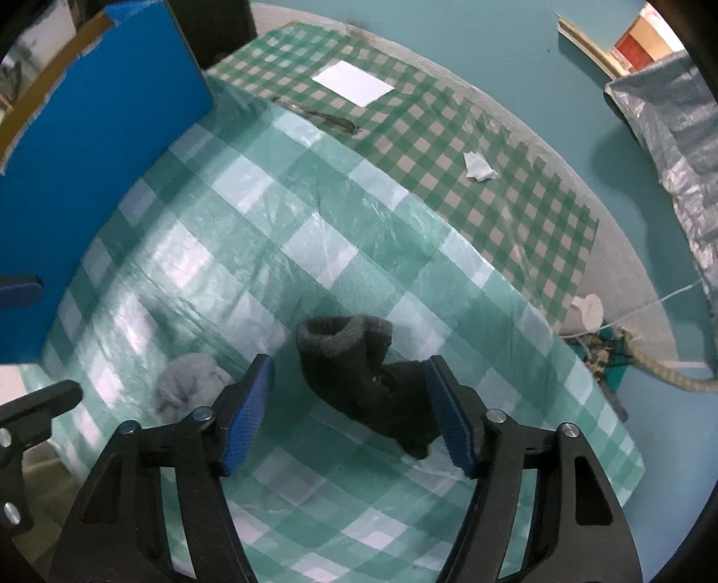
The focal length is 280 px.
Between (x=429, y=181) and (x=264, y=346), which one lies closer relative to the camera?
(x=264, y=346)

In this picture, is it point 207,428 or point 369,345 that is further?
point 369,345

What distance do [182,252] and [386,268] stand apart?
0.410 feet

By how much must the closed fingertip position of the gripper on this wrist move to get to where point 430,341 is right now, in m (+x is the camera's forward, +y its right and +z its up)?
(0.018, 0.045, 0.008)

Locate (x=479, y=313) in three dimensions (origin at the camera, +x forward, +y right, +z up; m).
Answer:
(0.149, 0.077, -0.014)

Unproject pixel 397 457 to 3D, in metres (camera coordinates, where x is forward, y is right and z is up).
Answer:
(0.138, 0.029, -0.097)

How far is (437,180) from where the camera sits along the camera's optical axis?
1.707ft

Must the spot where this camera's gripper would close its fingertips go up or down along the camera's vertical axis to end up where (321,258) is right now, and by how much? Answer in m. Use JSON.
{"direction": "up", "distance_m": 0.054}

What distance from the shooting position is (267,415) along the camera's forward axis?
0.14 metres

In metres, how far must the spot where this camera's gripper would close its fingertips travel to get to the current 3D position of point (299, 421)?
0.05

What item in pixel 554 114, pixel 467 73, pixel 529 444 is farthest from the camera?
pixel 467 73

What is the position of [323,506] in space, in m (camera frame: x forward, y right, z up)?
(0.132, -0.015, -0.133)

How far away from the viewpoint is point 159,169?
158 mm

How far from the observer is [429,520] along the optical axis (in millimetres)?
131

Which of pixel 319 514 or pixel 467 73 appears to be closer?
pixel 319 514

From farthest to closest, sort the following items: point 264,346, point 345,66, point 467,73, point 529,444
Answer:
point 345,66, point 467,73, point 264,346, point 529,444

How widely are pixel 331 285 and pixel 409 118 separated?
551mm

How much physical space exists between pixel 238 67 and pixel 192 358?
33.47 inches

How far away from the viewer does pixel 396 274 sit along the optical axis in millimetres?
151

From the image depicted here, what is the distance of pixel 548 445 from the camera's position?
61 mm

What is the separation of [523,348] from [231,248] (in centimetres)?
18.9

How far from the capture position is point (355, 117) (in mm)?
540

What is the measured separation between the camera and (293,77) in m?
0.57

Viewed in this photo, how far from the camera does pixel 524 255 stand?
503 mm

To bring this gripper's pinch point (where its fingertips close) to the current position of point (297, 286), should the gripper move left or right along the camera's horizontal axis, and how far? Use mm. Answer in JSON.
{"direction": "left", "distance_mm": 28}

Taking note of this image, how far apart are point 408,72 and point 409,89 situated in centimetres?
7.1

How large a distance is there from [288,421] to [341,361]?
0.214 ft
